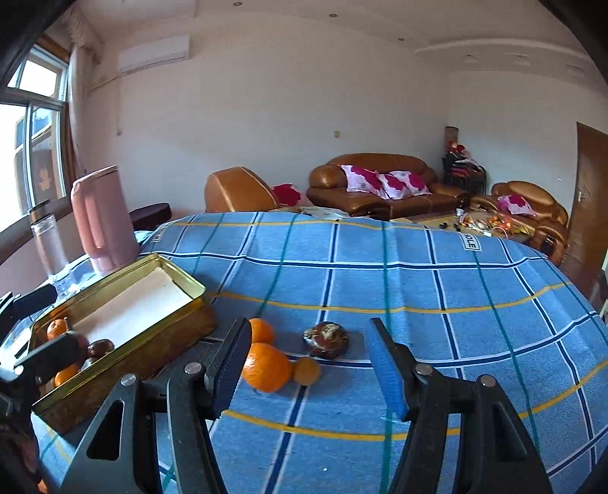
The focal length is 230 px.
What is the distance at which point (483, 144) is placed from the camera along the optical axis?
2704mm

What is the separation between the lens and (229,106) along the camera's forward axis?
195.8 cm

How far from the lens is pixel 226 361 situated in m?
0.080

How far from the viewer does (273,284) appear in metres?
0.328

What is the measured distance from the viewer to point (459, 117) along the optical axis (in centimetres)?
291.2

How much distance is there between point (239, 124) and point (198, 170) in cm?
65.3

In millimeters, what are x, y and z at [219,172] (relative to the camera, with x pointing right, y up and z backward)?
(-588, 603, -1419)

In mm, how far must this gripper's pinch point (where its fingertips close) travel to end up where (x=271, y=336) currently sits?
106

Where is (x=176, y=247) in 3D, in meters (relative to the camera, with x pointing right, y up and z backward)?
(-0.260, 0.027, -0.415)

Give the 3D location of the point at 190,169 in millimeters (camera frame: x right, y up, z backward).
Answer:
(-1215, 967, -2094)

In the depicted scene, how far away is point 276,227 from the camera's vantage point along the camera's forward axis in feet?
1.313

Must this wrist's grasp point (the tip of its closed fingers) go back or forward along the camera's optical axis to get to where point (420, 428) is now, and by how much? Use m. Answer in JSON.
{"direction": "back", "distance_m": 0.083}

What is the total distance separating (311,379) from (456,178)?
12.836 ft

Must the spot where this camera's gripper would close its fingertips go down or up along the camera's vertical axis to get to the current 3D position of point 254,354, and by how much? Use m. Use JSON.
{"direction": "down", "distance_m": 0.039}

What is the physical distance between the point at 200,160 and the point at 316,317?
2425mm

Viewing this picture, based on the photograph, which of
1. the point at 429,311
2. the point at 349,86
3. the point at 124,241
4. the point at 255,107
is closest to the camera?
the point at 429,311

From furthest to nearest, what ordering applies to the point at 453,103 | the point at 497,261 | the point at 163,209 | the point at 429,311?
the point at 453,103 > the point at 163,209 > the point at 497,261 > the point at 429,311

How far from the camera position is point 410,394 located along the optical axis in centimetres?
6.4

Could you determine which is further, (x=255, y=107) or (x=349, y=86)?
(x=349, y=86)

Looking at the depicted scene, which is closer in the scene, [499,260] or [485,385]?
[485,385]

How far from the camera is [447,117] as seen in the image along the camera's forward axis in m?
3.158

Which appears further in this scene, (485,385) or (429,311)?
(429,311)

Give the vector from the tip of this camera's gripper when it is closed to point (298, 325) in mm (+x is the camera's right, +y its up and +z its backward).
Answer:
(-11, -37, -136)

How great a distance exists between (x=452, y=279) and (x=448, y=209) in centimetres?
279.0

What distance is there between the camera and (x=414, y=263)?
316 millimetres

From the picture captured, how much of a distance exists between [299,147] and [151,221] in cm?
178.4

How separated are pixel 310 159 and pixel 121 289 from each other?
8.693 feet
